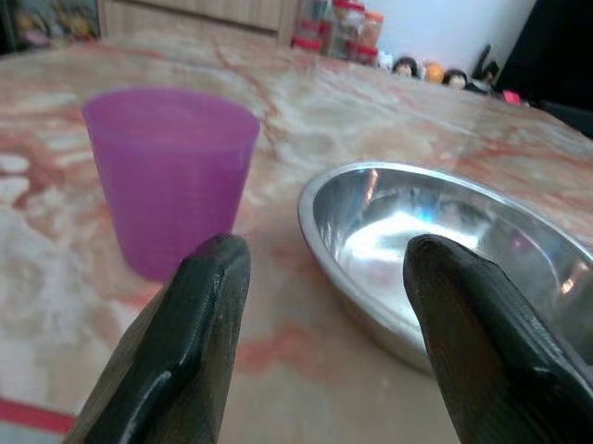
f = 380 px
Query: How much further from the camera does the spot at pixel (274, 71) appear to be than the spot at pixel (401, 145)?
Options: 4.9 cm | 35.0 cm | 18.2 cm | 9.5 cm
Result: 18.2 cm
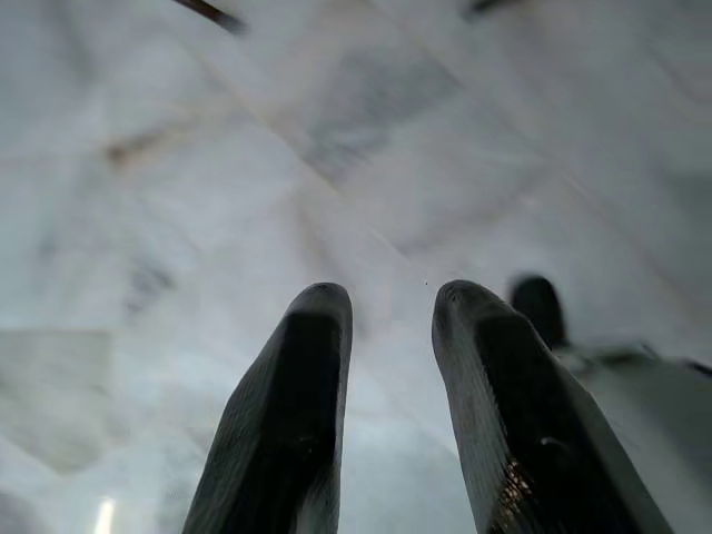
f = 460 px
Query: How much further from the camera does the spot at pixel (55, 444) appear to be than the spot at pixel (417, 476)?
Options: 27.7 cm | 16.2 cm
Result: 16.2 cm
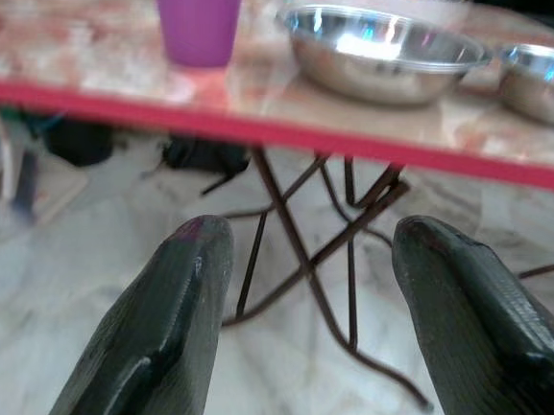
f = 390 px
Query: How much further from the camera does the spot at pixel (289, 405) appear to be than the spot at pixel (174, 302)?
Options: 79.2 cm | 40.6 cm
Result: 79.2 cm
